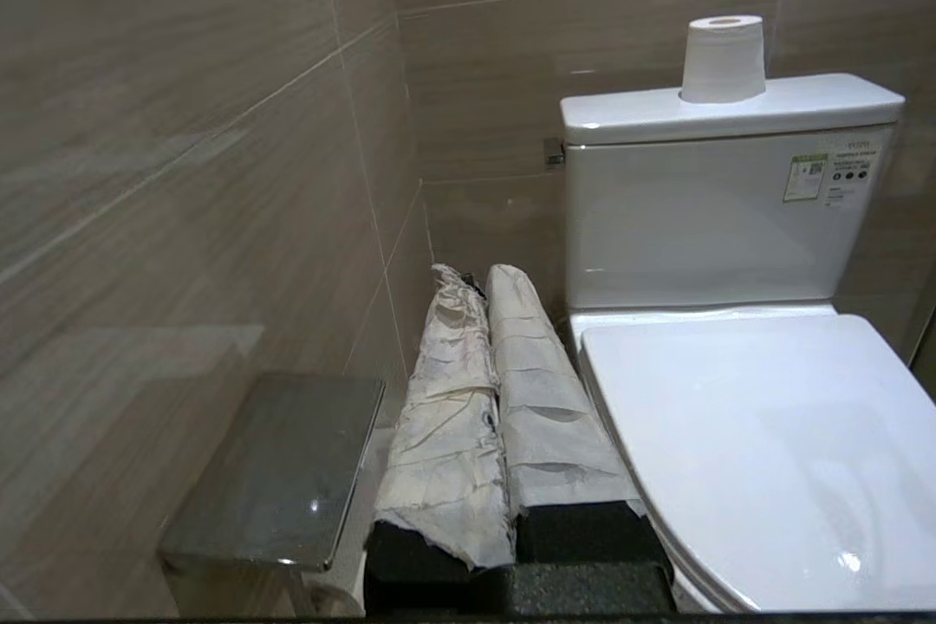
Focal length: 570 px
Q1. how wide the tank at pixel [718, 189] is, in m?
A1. Around 0.41 m

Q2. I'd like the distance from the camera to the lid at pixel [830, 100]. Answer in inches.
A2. Around 29 in

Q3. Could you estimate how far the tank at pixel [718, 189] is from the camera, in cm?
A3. Around 80 cm

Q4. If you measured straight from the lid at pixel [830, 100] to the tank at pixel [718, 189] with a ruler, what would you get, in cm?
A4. Around 17 cm

